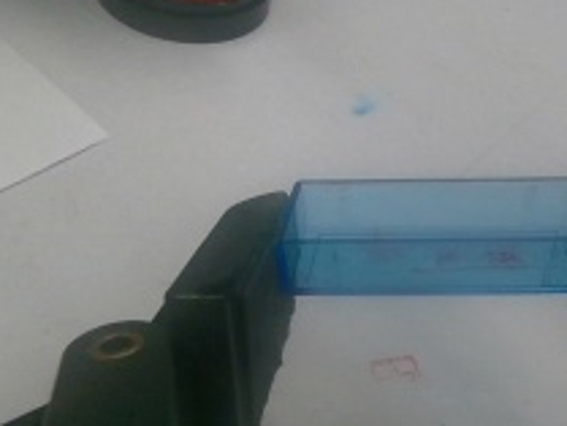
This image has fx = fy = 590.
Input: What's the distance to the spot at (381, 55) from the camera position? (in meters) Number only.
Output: 0.248
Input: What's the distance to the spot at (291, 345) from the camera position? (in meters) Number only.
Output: 0.160
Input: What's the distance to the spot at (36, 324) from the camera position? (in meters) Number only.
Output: 0.157
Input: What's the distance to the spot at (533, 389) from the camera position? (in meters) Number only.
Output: 0.159
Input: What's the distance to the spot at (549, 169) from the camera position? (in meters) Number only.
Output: 0.218
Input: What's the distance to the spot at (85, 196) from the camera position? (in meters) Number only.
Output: 0.183
